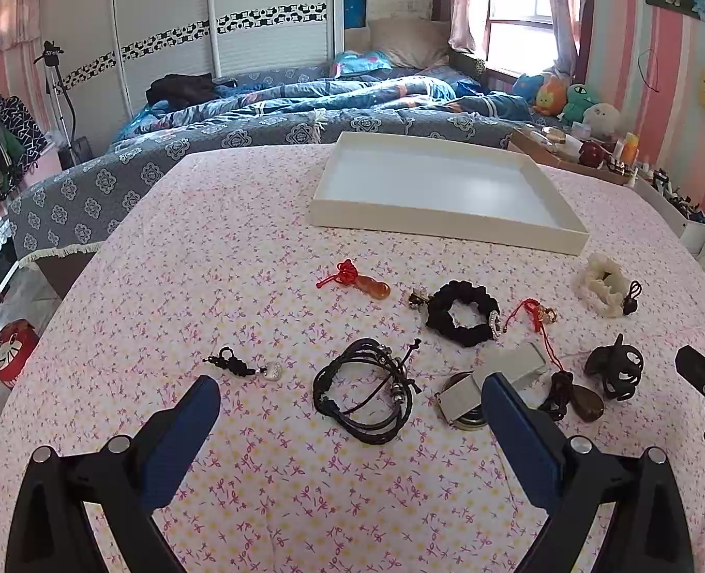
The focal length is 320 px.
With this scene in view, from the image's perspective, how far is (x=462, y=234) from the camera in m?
0.329

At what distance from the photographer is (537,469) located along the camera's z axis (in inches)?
2.52

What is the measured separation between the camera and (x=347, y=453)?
180mm

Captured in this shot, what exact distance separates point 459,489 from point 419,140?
48.9 cm

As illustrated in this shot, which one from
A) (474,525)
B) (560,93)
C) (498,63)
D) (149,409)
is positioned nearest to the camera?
(474,525)

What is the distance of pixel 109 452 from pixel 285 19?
2838mm

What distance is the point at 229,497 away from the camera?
15.4cm

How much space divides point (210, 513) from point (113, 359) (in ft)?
0.525

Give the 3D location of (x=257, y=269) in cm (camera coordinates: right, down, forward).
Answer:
(-9.1, -1.6, 29.6)

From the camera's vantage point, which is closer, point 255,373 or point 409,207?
point 255,373

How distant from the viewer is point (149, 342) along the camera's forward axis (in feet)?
0.762

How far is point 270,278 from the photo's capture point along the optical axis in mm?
289

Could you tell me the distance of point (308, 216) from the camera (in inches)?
14.26

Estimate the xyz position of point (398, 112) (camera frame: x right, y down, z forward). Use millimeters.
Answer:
(138, -516, 842)

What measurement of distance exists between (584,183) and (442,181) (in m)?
0.343

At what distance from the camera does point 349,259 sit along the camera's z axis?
10.97 inches

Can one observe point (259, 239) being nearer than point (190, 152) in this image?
Yes

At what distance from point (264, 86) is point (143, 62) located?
1.294m

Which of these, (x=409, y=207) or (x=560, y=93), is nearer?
(x=409, y=207)

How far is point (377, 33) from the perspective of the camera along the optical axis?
2006 mm

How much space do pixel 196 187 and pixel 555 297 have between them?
49.6 cm

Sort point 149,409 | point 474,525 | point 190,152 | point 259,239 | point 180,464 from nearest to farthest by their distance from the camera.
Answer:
point 180,464 → point 474,525 → point 149,409 → point 259,239 → point 190,152

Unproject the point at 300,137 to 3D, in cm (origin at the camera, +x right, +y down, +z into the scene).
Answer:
(-13.4, -38.8, 76.3)
